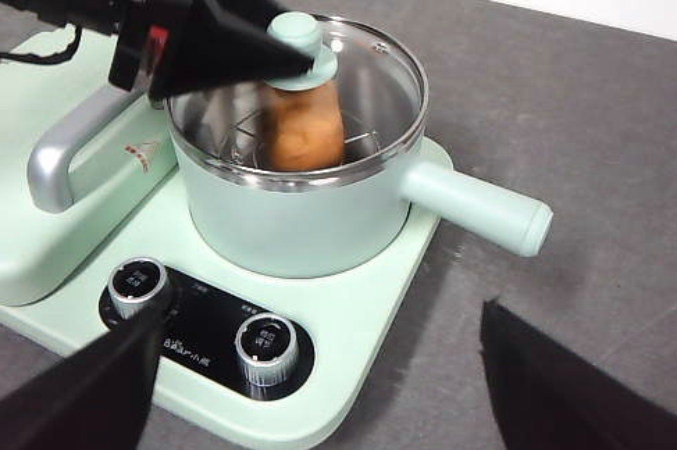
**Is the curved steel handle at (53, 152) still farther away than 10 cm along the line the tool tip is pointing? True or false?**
true

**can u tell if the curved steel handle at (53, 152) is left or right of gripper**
left

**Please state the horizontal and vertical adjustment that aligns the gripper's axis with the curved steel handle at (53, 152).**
15.5 cm left and 4.8 cm down

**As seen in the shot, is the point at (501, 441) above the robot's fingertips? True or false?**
false

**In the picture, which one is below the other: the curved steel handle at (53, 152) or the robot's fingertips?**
the robot's fingertips

